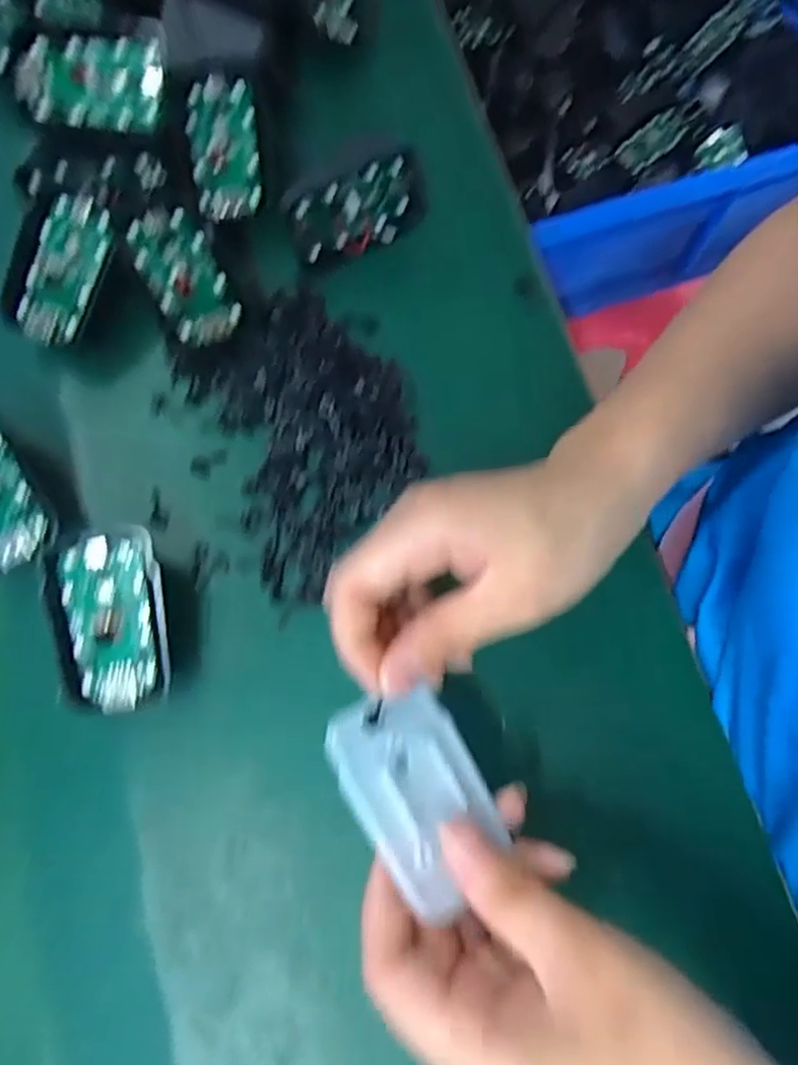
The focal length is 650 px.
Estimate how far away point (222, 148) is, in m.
0.318
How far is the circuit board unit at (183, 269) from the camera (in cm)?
30.2
